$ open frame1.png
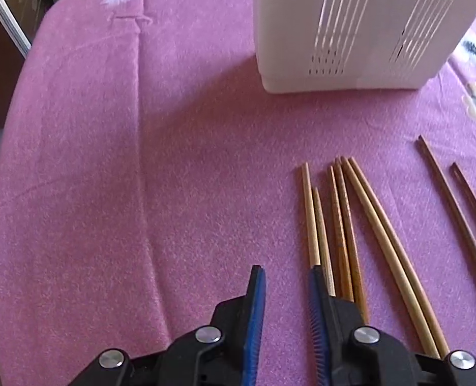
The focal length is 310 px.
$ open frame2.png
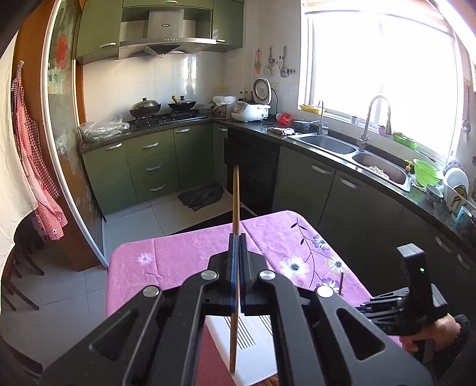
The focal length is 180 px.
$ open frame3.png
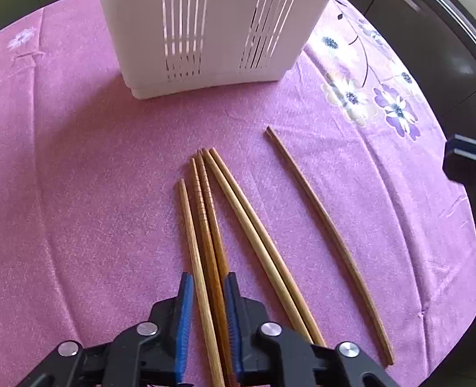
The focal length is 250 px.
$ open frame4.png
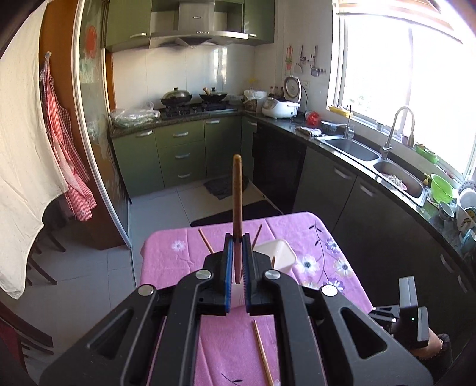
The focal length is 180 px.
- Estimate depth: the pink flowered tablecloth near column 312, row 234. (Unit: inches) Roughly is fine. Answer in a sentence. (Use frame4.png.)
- The camera sees the pink flowered tablecloth near column 312, row 234 at a depth of 22 in.
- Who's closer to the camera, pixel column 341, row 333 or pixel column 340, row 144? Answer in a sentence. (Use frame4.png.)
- Of pixel column 340, row 144 and pixel column 341, row 333, the one nearer the lens is pixel column 341, row 333.
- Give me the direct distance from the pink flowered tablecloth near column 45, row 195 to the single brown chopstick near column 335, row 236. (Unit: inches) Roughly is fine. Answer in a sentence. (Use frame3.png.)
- distance from the pink flowered tablecloth near column 45, row 195 to the single brown chopstick near column 335, row 236 is roughly 8 in
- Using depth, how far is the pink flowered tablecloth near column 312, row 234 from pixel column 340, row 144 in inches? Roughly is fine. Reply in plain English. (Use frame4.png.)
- Straight-line distance, the pink flowered tablecloth near column 312, row 234 to pixel column 340, row 144: 37 in.
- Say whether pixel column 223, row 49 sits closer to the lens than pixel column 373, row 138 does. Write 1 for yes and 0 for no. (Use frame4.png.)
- 0
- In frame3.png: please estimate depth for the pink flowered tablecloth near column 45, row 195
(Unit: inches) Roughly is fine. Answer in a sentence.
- The range from the camera to the pink flowered tablecloth near column 45, row 195 is 6 in.
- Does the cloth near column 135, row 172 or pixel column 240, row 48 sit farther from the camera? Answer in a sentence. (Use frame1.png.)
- Of the pair the cloth near column 135, row 172 and pixel column 240, row 48, the one farther out is pixel column 240, row 48.
